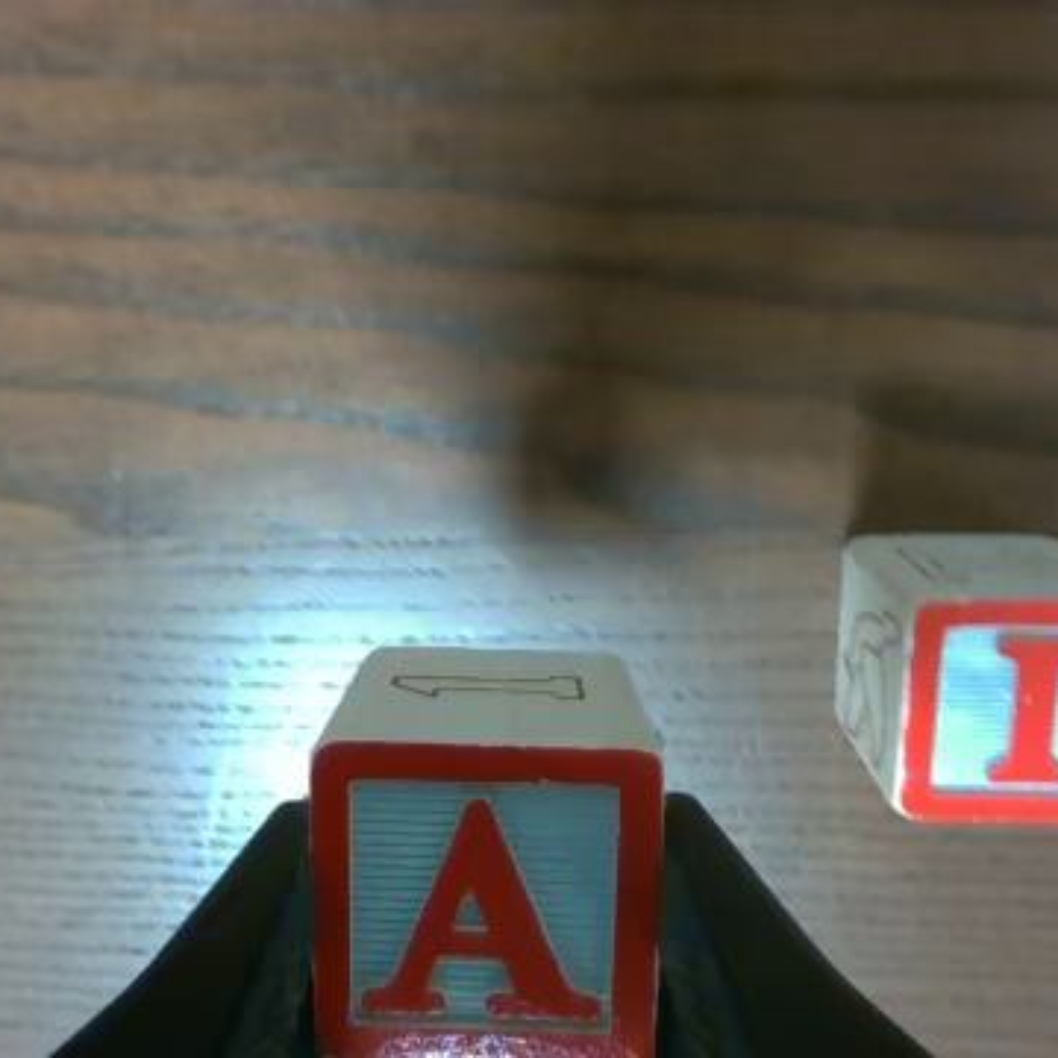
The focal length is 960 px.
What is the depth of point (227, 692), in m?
0.16
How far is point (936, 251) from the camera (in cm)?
13.3
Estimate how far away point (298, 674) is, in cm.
15.9
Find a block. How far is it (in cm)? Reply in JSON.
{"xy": [489, 750], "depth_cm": 7.6}
